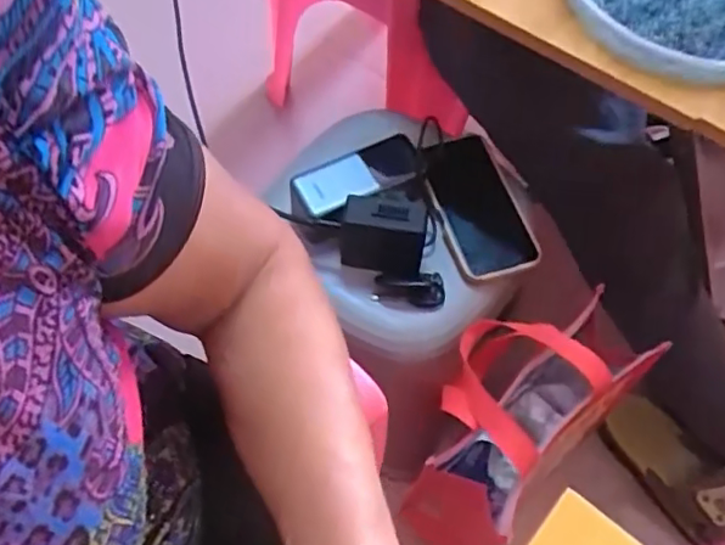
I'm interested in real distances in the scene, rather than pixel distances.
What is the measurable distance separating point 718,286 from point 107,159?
0.879 meters

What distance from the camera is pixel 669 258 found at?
0.795 m

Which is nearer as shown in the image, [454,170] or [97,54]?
[97,54]

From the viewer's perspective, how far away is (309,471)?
30.5 cm

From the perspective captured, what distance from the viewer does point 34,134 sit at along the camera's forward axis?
223 mm

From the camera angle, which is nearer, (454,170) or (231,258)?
(231,258)

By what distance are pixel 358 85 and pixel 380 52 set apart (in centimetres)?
8.1

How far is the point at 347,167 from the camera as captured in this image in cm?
67.3

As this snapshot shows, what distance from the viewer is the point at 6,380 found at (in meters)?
0.228

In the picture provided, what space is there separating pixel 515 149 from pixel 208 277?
564mm

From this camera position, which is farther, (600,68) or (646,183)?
(646,183)

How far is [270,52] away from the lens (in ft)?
3.630

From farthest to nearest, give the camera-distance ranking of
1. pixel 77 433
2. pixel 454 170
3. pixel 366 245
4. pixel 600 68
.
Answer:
pixel 454 170, pixel 366 245, pixel 600 68, pixel 77 433

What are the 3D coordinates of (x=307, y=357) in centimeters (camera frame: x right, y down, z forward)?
(-2.6, 3.9, 32.6)

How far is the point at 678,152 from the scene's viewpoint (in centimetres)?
76.6

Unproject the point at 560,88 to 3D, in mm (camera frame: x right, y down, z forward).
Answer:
(198, -185, 701)

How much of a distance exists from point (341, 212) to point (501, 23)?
0.684 ft

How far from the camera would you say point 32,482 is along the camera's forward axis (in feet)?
0.782

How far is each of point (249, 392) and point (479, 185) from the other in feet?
1.460

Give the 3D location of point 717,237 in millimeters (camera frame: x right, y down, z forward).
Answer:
(542, -53, 1067)

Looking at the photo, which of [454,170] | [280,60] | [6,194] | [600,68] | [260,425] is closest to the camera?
[6,194]

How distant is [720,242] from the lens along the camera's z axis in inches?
41.95
